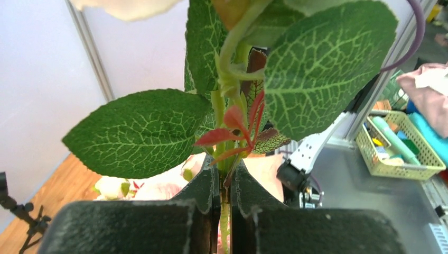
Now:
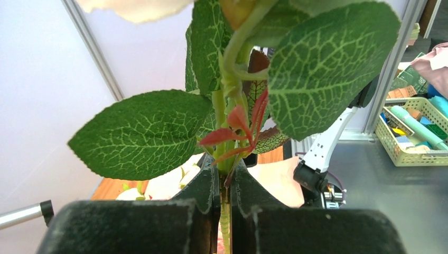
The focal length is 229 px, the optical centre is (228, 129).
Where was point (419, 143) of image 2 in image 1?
[394, 155]
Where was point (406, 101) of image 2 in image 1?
[387, 114]
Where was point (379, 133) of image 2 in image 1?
[359, 141]
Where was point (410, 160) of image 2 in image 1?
[385, 170]
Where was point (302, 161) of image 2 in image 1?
[288, 160]
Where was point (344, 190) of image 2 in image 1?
[322, 192]
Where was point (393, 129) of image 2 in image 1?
[373, 139]
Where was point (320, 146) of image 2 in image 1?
[309, 147]
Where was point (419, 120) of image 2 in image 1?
[396, 133]
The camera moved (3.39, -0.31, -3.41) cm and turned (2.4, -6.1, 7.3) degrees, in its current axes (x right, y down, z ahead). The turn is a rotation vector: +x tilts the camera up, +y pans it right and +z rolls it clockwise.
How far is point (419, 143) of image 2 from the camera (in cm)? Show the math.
Match in image 1: (394, 155)
Lens distortion: small
Without the rotation = (394, 155) rotated by (-2.4, 6.1, -7.3) degrees = (438, 143)
Parallax in x = 438 − 419 = 19 px
Pixels from centre = 438 − 228 = 210 px
Depth = (focal length × move right − pixels from centre × move ahead) ÷ parallax = (229 × 3.39 − 210 × (-3.41)) ÷ 19 = (776.31 − (-716.1)) ÷ 19 = 1492.41 ÷ 19 = 78.5 cm
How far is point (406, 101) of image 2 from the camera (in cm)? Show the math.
Match in image 1: (387, 114)
Lens distortion: small
Without the rotation = (387, 114) rotated by (-2.4, 6.1, -7.3) degrees = (422, 99)
Parallax in x = 422 − 406 = 16 px
Pixels from centre = 422 − 228 = 194 px
Depth = (focal length × move right − pixels from centre × move ahead) ÷ parallax = (229 × 3.39 − 194 × (-3.41)) ÷ 16 = (776.31 − (-661.54)) ÷ 16 = 1437.85 ÷ 16 = 89.9 cm
